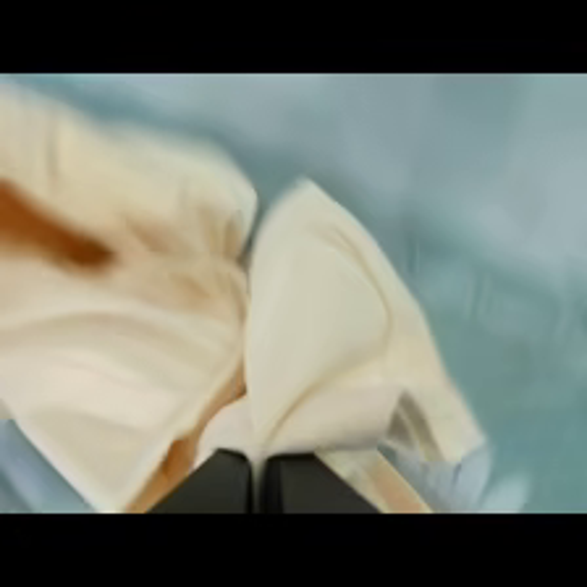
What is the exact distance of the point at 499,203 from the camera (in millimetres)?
279

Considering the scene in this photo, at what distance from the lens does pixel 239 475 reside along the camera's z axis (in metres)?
0.152

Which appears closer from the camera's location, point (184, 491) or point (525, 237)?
point (184, 491)

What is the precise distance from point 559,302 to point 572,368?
1.17 inches

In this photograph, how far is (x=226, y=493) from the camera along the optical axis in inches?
5.55

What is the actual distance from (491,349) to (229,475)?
7.25 inches

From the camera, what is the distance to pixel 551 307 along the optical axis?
0.887ft

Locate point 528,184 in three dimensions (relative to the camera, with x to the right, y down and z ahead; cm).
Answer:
(12.3, -6.4, 27.1)

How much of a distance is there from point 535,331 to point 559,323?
0.011 metres

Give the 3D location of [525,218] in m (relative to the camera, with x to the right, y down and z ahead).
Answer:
(0.123, -0.049, 0.273)

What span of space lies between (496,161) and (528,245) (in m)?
0.041

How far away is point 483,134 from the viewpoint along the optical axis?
0.279 meters

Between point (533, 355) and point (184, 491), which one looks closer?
point (184, 491)

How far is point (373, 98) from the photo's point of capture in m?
0.302

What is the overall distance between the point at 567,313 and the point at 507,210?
2.10 inches

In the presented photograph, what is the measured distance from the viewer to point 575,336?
0.266 metres

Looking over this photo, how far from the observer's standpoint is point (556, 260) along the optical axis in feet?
0.875

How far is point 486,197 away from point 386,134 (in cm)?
5.9

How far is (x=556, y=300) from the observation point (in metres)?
0.269

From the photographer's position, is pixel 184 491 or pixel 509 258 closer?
pixel 184 491

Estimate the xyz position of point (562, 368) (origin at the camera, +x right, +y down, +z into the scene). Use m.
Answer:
(0.138, 0.019, 0.270)
